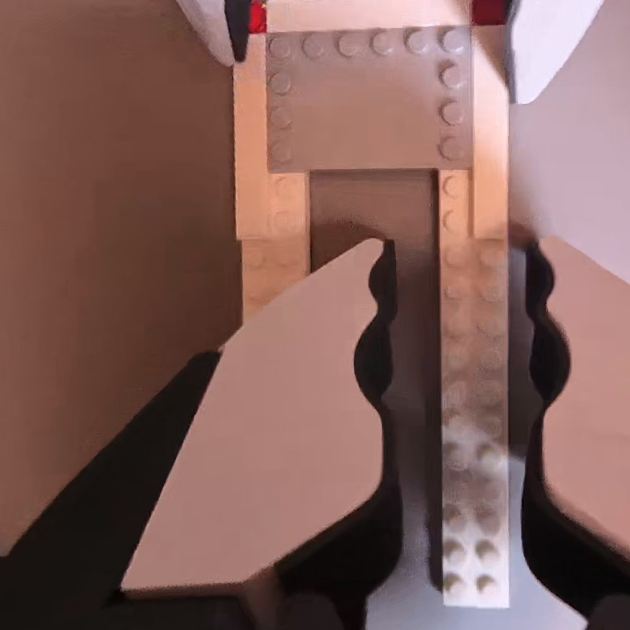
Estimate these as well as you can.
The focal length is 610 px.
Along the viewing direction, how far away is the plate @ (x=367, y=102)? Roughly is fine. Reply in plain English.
Looks like 14 centimetres.
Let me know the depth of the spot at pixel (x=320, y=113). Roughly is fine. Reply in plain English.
Approximately 15 centimetres.
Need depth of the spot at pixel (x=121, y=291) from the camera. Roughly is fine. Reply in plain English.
The depth is 17 centimetres.
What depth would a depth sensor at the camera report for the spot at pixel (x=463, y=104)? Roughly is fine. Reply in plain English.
Approximately 14 centimetres.
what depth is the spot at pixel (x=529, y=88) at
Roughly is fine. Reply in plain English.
Approximately 12 centimetres.
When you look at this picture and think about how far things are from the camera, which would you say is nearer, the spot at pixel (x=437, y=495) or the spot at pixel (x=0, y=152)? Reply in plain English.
Should be the spot at pixel (x=437, y=495).
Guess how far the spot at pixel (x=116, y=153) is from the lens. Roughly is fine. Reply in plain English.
It's roughly 17 centimetres from the lens.
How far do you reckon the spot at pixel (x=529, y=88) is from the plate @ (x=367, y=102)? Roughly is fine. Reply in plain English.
roughly 4 centimetres
